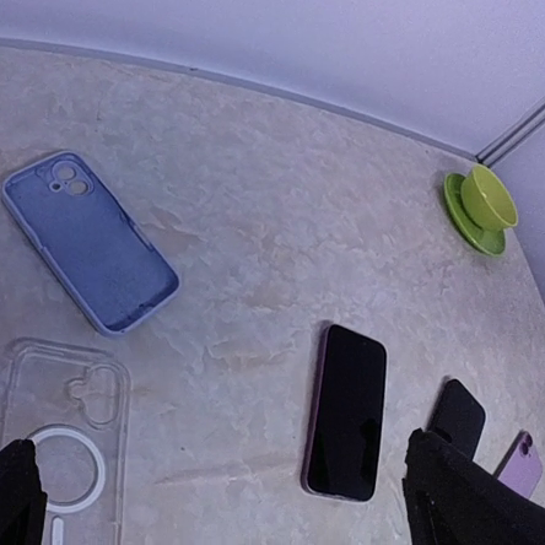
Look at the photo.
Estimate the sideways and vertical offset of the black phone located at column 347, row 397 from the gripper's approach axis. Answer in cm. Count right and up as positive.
+10.8, -17.0

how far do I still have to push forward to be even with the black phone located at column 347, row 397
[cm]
18.6

